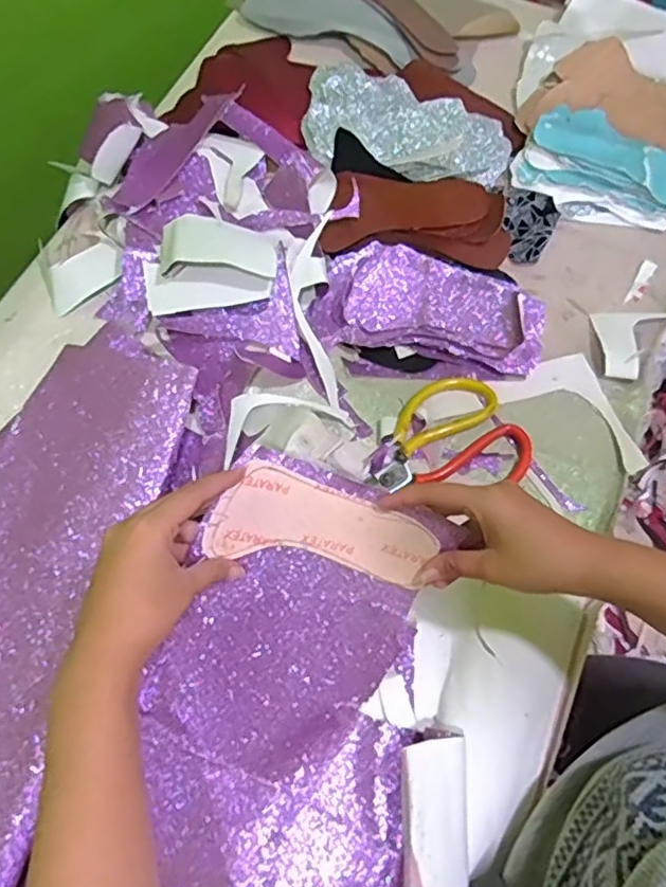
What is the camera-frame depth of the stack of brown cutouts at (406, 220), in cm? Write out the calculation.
Opposite edges: (326, 223), (510, 243)
True size across the view ≈ 18.1 cm
Size in pixels = √((510 - 326)² + (243 - 223)²) = 185 px
Focal length ≈ 650 px
Depth = focal length × true size / size in pixels = 650 × 18.1 / 185 = 63.6 cm
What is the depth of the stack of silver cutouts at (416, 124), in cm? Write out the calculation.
Opposite edges: (303, 116), (512, 153)
True size across the view ≈ 22.9 cm
Size in pixels = √((512 - 303)² + (153 - 116)²) = 212 px
Depth = focal length × true size / size in pixels = 650 × 22.9 / 212 = 70.2 cm
